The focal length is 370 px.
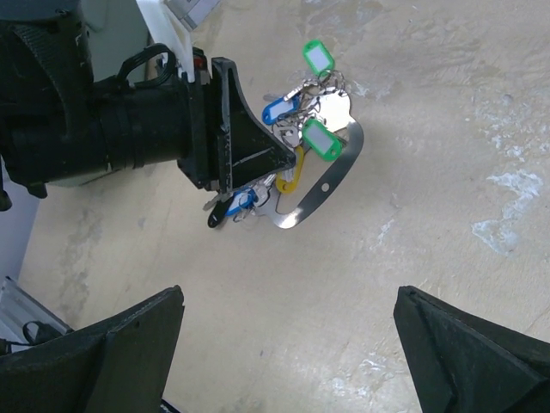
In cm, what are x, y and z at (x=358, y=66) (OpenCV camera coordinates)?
(7.9, -13.1, 34.6)

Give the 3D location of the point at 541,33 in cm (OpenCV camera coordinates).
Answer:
(19.2, -12.5, 25.6)

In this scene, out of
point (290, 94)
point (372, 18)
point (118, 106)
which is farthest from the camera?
point (290, 94)

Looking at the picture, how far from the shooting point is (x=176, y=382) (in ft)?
1.350

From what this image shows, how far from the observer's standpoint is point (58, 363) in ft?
0.235

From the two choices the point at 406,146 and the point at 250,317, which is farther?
the point at 250,317

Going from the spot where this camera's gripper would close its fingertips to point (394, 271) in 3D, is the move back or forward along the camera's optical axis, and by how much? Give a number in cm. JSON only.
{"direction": "forward", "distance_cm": 14.3}

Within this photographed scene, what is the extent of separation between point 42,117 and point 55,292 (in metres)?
0.489

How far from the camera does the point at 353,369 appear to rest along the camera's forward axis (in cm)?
29.3

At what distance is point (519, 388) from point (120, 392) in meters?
0.090

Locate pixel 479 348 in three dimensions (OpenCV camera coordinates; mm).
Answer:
(46, 32, 81)

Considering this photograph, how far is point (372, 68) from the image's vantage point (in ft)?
1.104

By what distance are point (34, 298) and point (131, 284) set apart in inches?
11.10

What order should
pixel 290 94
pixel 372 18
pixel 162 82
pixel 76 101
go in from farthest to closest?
pixel 290 94 > pixel 372 18 > pixel 162 82 > pixel 76 101

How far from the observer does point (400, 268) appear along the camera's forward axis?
28.6cm

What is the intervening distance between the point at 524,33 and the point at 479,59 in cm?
3.3

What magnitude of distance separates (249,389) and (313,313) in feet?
0.331

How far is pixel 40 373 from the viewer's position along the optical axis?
2.55 inches

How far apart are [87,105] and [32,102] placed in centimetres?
2.7

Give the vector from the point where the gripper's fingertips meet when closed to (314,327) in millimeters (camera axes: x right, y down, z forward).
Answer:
(29, 67, 176)

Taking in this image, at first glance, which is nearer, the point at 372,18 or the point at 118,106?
the point at 118,106

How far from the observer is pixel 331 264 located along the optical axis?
0.324 m

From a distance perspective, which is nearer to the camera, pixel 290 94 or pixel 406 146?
pixel 406 146

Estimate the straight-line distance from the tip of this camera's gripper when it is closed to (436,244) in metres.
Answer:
0.172

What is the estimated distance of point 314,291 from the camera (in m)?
0.328

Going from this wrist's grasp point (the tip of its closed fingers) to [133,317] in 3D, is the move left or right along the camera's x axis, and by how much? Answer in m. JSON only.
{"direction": "left", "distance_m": 0.045}

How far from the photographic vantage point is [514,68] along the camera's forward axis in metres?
0.263
